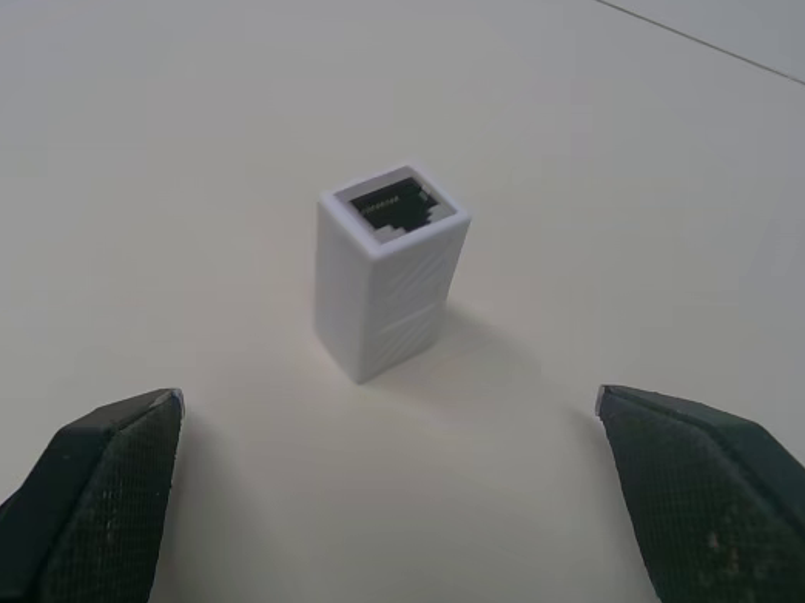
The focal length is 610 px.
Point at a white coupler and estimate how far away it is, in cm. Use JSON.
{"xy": [392, 275], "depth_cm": 9.2}
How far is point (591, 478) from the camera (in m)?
0.105
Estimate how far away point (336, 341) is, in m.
0.111
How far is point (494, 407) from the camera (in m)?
0.111
